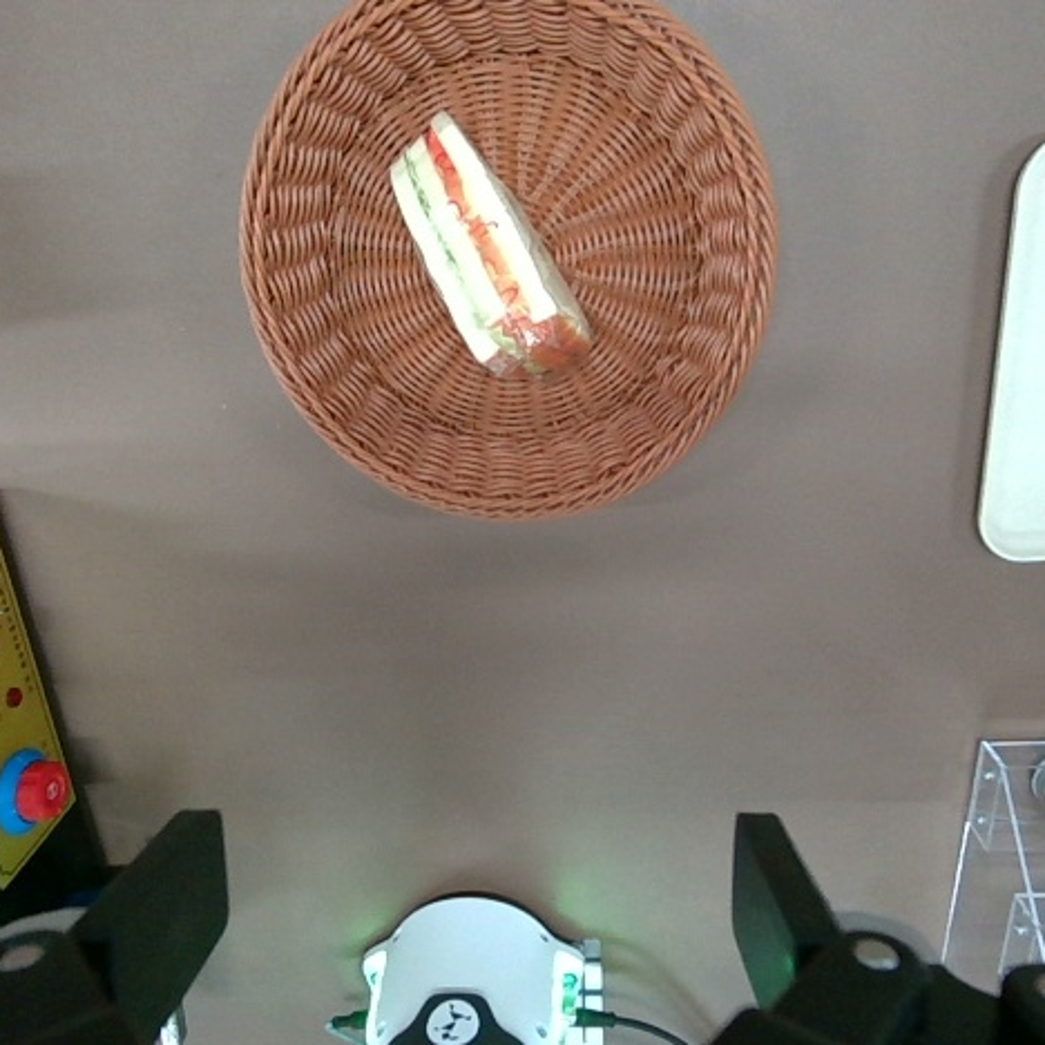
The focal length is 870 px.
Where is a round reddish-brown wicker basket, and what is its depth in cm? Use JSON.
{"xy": [597, 106], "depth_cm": 47.6}
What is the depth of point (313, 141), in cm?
47.0
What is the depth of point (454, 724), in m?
0.655
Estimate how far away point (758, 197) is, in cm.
45.2
